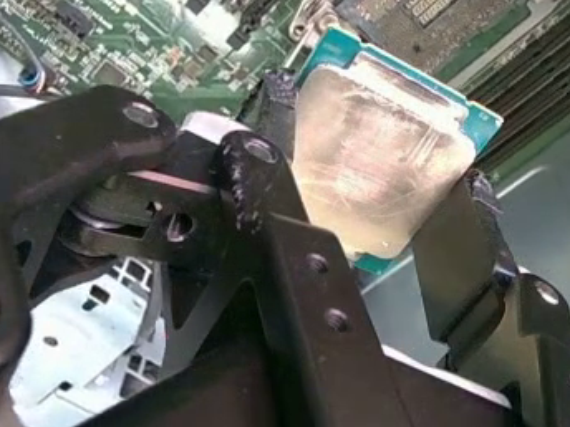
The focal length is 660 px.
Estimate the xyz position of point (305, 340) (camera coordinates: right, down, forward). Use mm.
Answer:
(2, 14, 73)

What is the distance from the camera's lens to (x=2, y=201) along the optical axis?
0.077m

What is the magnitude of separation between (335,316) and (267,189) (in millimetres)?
29

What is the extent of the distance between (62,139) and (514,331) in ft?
0.247

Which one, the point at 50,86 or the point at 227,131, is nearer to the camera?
the point at 227,131

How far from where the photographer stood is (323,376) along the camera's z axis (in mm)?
69

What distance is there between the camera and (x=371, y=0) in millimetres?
258

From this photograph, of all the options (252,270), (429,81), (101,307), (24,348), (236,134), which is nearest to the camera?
(24,348)

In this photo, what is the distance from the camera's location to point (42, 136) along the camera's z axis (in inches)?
3.54

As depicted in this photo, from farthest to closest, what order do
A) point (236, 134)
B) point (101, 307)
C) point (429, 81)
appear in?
1. point (101, 307)
2. point (429, 81)
3. point (236, 134)

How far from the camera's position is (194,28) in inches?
10.79

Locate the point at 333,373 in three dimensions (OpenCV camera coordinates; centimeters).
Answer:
(0.5, 1.7, 7.1)

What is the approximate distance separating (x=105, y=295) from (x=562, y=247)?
0.181 meters

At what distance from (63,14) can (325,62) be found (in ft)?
0.587

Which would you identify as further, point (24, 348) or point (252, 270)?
point (252, 270)

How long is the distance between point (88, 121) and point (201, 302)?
0.032 metres

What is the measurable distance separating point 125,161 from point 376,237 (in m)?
0.076

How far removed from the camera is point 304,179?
0.487ft

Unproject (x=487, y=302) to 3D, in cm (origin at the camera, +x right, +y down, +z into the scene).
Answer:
(3.8, 1.6, 12.0)

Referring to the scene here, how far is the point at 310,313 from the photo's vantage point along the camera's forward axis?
0.254ft

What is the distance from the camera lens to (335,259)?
0.090 m

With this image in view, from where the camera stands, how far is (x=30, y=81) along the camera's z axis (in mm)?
278

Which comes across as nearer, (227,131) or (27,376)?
(227,131)
